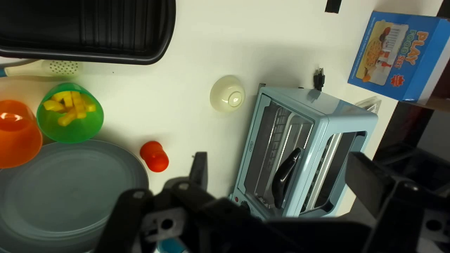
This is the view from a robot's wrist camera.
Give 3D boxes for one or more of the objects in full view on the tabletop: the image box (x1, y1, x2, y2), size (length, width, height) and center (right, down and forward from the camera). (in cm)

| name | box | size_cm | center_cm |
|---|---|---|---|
| green bowl | [36, 83, 104, 143] | [7.7, 7.5, 7.3] | [-22.7, -2.6, 38.1] |
| red toy | [140, 141, 169, 172] | [3.8, 3.3, 6.3] | [-13.7, 5.5, 49.5] |
| white bowl | [210, 75, 245, 112] | [7.1, 6.3, 2.9] | [0.2, -6.7, 54.0] |

